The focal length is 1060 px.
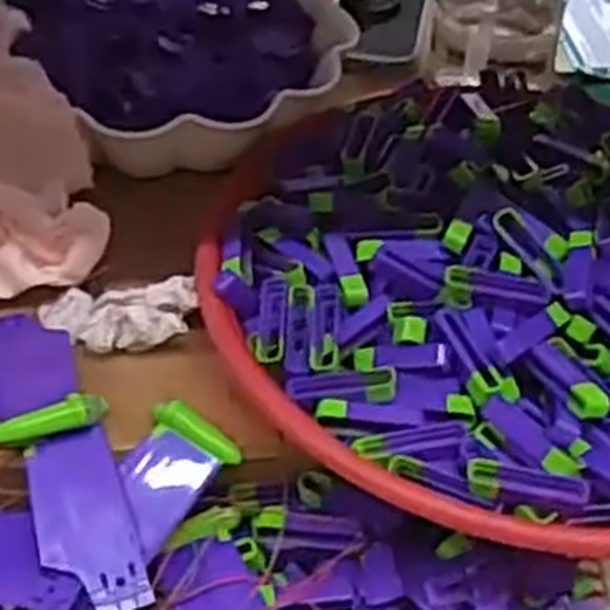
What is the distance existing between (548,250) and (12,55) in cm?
28.4

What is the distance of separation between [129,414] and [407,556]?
133 millimetres

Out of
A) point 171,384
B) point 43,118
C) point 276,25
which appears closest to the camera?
point 171,384

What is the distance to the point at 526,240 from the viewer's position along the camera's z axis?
0.480 m

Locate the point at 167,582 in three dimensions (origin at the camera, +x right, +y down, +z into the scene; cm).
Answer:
(-5.5, 11.1, 42.7)

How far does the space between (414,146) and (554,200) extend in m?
0.081

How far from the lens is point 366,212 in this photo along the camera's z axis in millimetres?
505

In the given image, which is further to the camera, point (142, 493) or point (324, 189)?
point (324, 189)

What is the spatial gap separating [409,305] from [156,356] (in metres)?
0.118

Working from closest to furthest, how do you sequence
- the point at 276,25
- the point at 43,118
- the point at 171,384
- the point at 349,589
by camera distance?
the point at 349,589 → the point at 171,384 → the point at 43,118 → the point at 276,25

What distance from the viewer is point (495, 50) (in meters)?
0.656

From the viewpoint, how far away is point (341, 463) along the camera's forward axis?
0.412 m

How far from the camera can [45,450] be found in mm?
438

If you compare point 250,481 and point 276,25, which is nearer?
point 250,481

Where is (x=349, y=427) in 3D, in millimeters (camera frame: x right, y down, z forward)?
(19, 51, 439)

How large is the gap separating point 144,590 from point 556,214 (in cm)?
25.3

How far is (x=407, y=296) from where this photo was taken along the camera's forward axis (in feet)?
1.561

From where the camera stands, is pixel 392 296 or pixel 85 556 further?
pixel 392 296

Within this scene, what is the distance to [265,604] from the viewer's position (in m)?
0.425

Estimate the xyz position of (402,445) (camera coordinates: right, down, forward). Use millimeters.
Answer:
(40, 57, 431)

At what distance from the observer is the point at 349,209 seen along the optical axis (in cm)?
50.7

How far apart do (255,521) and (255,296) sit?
98mm

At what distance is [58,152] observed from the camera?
0.536 m
